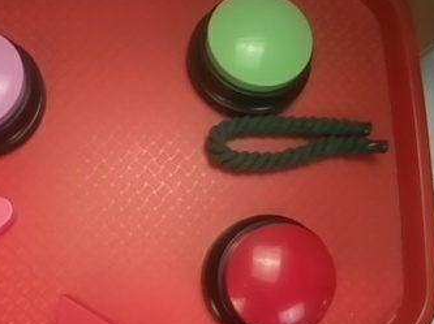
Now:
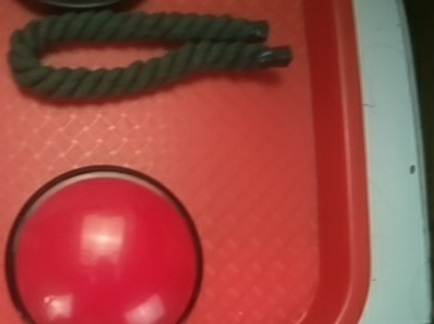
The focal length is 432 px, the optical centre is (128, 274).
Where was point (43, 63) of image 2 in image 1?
[231, 148]
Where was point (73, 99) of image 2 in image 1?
[246, 171]
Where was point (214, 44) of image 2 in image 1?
[338, 138]
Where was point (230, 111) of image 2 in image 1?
[345, 180]
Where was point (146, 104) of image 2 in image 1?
[291, 175]
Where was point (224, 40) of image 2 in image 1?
[344, 135]
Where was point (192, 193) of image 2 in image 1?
[321, 233]
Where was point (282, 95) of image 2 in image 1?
[378, 170]
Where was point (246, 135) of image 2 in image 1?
[356, 196]
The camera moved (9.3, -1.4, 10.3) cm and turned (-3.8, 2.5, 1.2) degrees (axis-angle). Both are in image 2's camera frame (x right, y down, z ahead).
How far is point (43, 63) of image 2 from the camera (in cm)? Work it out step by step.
Match in image 1: (231, 148)
Lens distortion: too large to triangulate
Estimated depth ~ 19.4 cm
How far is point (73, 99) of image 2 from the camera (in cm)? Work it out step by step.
Match in image 1: (246, 171)
Lens distortion: small
Without the rotation = (246, 171) rotated by (3.8, -2.5, -1.2) degrees = (225, 139)
Disparity in x = 225 - 73 = 152 px
Pixels from centre = 225 - 128 = 97 px
Depth = (focal length * move right - pixels from centre * move ahead) / disparity = (432 * 9.3 - 97 * 10.3) / 152 = (4017.6 - 999.1) / 152 = 3018.5 / 152 = 19.9 cm
